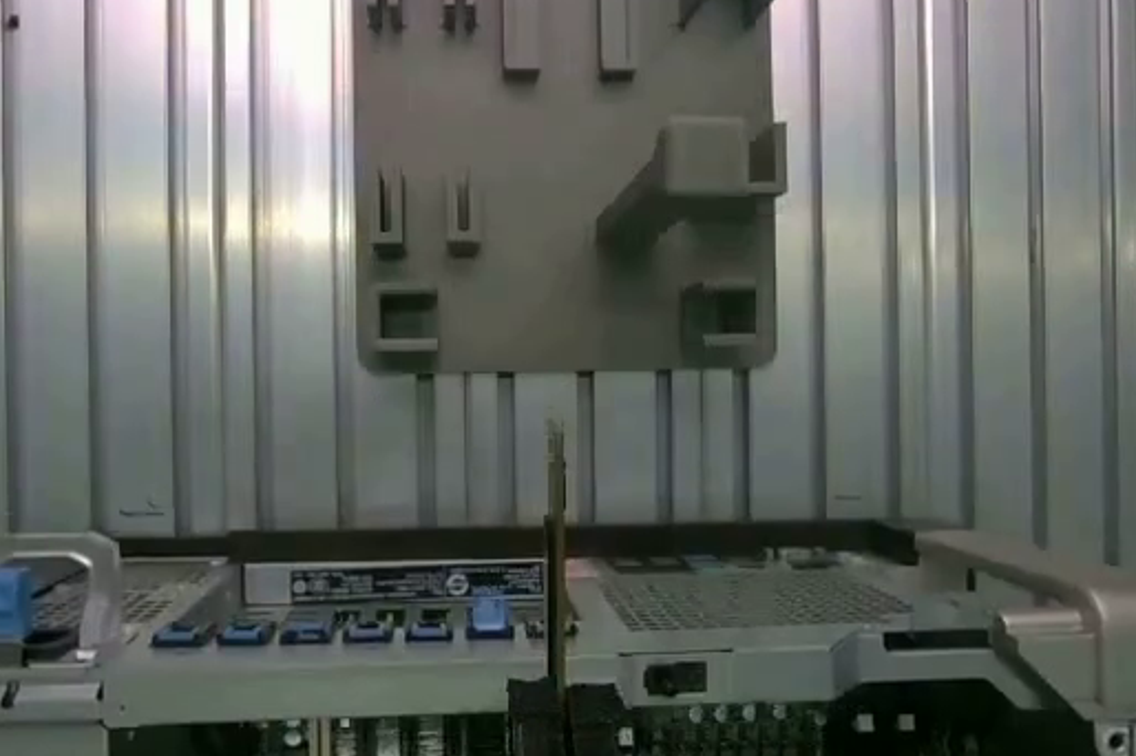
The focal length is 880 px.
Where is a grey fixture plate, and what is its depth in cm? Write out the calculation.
Pixel: (555, 76)
Endpoints: (357, 149), (783, 144)
Span in pixels = √((783 - 357)² + (149 - 144)²) = 426 px
Actual span ≈ 20.1 cm
Depth = focal length · actual span / span in pixels = 880 · 20.1 / 426 = 41.5 cm
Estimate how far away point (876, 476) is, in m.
0.446
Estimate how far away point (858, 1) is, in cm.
44.7
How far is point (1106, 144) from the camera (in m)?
0.455
